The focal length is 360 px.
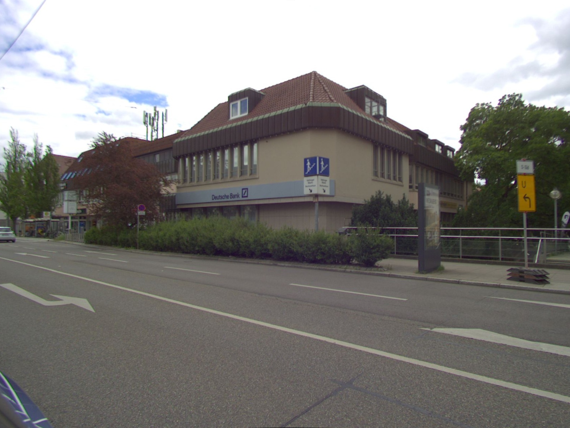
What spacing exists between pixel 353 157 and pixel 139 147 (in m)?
36.1

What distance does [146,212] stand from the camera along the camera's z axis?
23.9m

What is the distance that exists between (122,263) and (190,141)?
1522cm

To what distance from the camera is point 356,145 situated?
2209cm

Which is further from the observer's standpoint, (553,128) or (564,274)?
(553,128)

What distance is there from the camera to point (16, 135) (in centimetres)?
6428

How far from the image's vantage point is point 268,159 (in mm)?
22575

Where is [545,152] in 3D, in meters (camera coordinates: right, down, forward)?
(20.52, -4.68, 27.54)

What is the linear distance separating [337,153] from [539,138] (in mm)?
20063

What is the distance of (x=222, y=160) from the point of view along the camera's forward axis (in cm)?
2597

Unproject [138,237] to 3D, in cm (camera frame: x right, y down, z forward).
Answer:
(-886, 139, 2172)

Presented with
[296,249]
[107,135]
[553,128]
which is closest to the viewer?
[296,249]

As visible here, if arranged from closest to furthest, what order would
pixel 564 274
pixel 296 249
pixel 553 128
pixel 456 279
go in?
pixel 456 279 → pixel 564 274 → pixel 296 249 → pixel 553 128

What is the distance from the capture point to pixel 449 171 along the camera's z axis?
37.1 meters

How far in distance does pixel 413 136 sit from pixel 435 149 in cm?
503

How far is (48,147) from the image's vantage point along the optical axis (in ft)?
162

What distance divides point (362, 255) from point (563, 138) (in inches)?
1148

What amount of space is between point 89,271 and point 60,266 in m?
2.46

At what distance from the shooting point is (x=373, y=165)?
24095 millimetres

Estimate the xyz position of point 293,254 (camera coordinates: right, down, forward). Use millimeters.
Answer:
(339, 1501, 13694)

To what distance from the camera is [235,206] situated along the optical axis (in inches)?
1009

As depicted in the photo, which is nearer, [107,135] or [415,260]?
[415,260]

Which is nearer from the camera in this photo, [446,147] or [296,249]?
[296,249]
